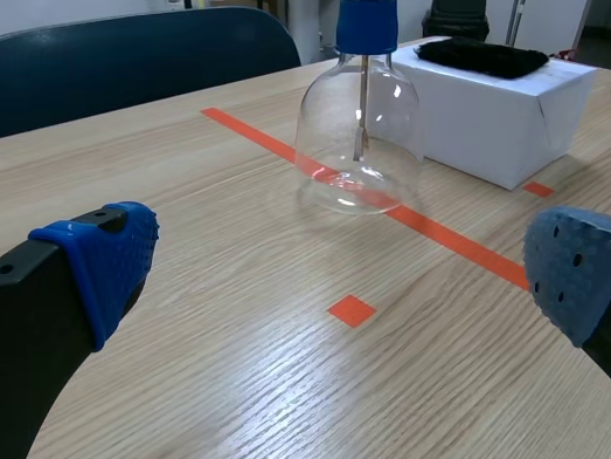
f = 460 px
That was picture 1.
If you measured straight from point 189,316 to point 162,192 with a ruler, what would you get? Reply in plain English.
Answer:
That's roughly 14.4 centimeters.
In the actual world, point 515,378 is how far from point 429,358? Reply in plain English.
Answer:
I get 4.1 centimeters.
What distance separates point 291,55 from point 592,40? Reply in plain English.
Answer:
Looks like 445.6 centimeters.
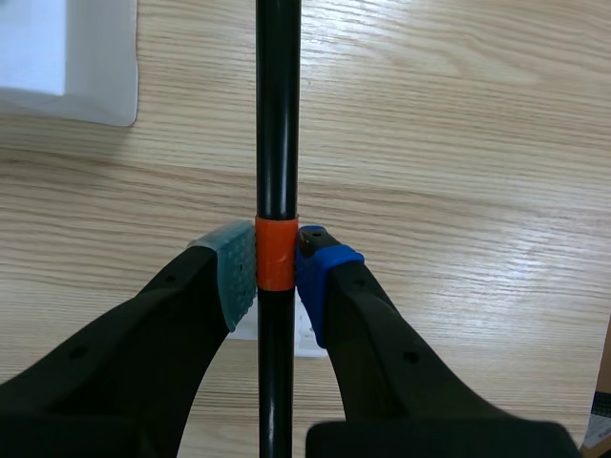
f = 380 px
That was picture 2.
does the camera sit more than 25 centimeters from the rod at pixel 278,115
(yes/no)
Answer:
no
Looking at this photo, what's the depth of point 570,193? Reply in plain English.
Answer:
Roughly 26.0 centimeters.
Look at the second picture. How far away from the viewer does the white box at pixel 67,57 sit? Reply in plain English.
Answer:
That's 14.4 centimeters.
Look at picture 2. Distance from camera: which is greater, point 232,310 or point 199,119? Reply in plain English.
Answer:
Point 199,119 is the farther one.
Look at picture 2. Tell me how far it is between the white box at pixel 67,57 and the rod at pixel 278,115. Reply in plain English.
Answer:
Roughly 10.0 centimeters in a straight line.
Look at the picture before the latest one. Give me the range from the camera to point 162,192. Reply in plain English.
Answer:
About 36.2 centimeters.
